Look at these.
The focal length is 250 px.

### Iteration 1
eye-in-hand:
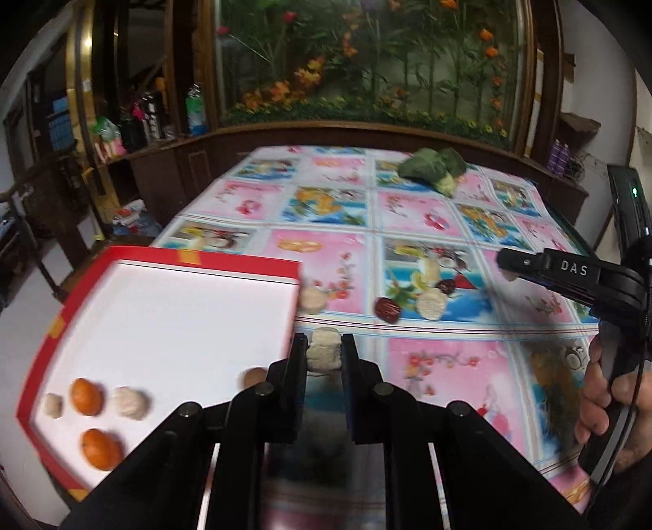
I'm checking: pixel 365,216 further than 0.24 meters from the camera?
Yes.
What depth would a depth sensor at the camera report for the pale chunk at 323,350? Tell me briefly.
0.11 meters.

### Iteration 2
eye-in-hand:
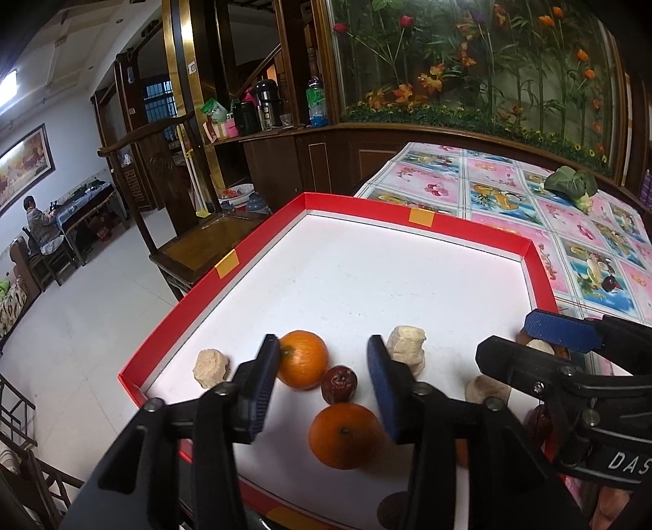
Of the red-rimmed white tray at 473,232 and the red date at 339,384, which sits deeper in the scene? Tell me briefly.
It's the red-rimmed white tray.

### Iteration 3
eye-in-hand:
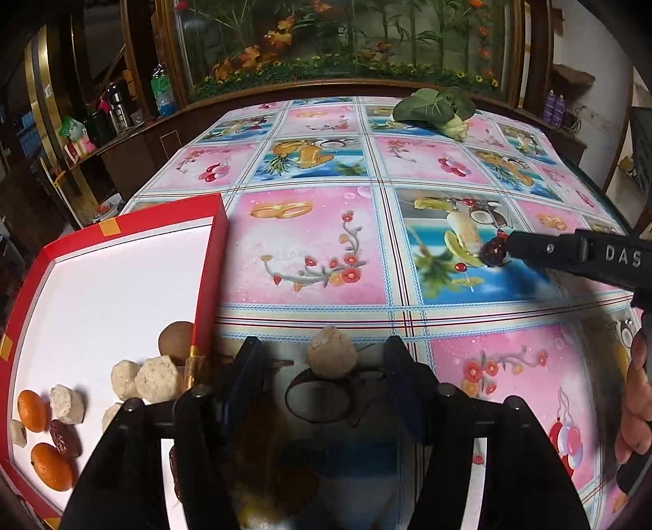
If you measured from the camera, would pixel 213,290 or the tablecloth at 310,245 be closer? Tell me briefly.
Pixel 213,290 is nearer.
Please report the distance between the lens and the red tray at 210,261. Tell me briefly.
Roughly 0.14 meters from the viewpoint.
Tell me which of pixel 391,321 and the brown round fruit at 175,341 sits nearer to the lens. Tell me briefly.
The brown round fruit at 175,341, it seems.
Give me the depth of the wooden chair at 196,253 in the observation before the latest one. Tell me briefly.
0.81 meters from the camera.
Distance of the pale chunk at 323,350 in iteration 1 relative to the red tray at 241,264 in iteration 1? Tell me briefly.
Approximately 0.16 meters.
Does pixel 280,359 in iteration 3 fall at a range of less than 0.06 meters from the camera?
No.
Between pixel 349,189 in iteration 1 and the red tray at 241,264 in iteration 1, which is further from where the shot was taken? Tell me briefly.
Pixel 349,189 in iteration 1.
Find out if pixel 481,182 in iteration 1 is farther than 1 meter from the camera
No.
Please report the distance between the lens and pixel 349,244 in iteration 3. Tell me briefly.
I'd estimate 0.18 meters.
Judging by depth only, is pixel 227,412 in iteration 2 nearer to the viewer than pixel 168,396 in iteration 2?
Yes.
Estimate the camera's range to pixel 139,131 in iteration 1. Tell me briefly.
I'd estimate 1.07 meters.
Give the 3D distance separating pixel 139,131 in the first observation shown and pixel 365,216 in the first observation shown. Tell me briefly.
About 1.65 meters apart.
